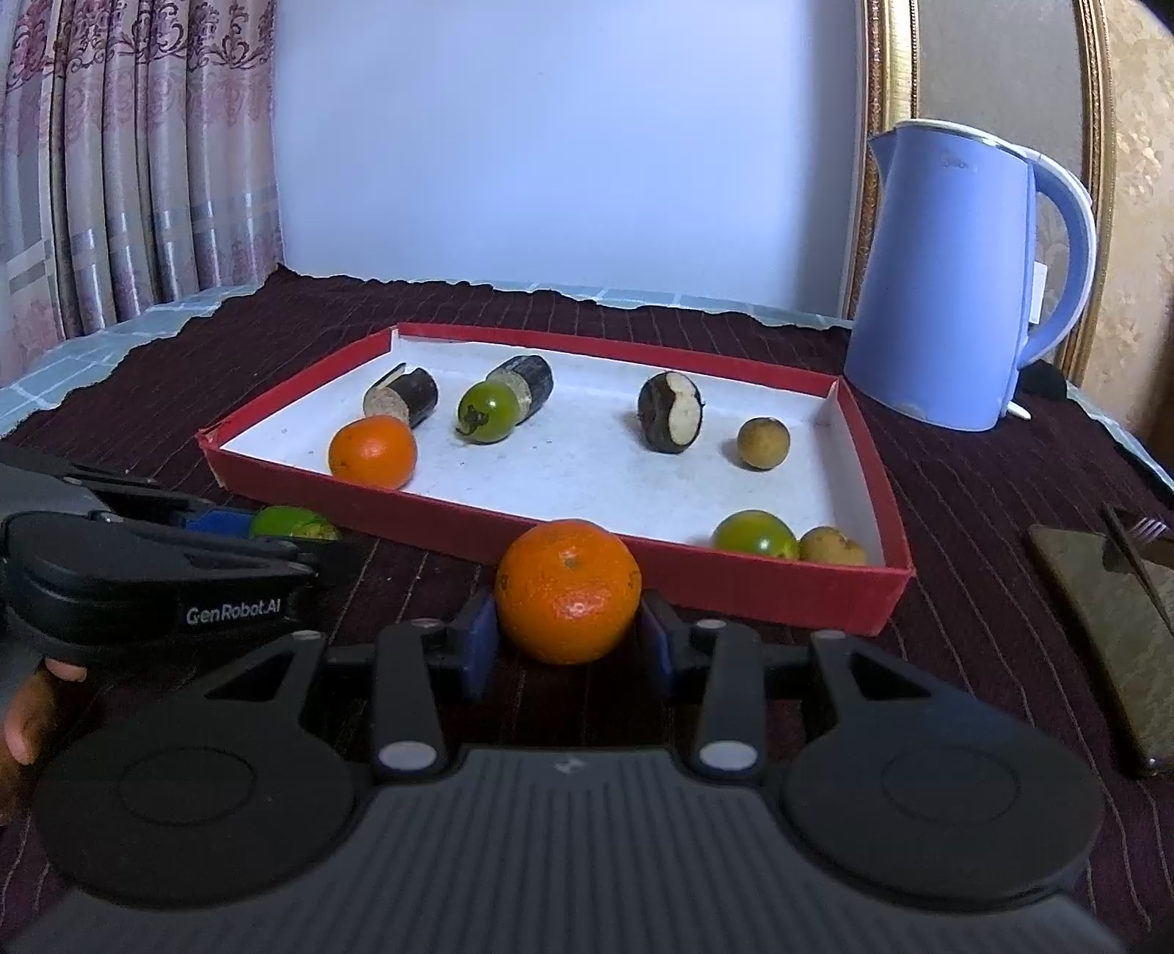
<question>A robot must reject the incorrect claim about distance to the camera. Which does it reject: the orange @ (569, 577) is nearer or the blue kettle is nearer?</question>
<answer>The blue kettle is nearer</answer>
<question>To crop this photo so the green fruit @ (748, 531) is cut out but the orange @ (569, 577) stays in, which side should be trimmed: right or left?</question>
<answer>Right</answer>
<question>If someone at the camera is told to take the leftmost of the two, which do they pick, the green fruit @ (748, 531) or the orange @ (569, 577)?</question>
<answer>The orange</answer>
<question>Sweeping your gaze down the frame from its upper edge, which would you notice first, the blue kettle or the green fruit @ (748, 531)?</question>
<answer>The blue kettle</answer>
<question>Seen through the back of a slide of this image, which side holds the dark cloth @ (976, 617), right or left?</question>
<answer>Left</answer>
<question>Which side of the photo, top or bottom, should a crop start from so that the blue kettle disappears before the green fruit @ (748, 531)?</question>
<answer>Top</answer>
